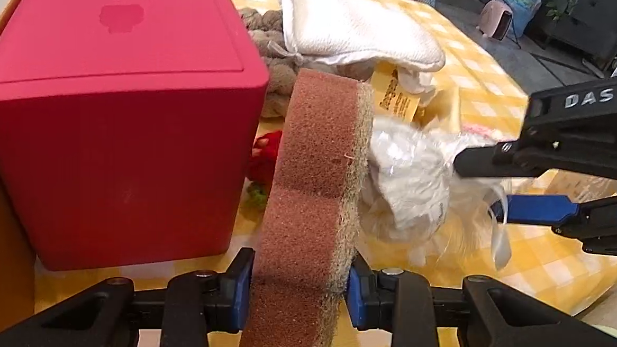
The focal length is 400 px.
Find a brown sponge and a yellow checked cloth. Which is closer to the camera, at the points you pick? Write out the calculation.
Brown sponge: at (310, 225), depth ≈ 12.7 cm
Yellow checked cloth: at (548, 266), depth ≈ 29.2 cm
Depths: 12.7 < 29.2
Closer to the camera: brown sponge
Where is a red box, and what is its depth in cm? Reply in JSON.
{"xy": [119, 96], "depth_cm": 12.5}
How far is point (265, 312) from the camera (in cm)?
12.7
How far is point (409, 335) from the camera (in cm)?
7.3
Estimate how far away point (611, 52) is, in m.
2.628
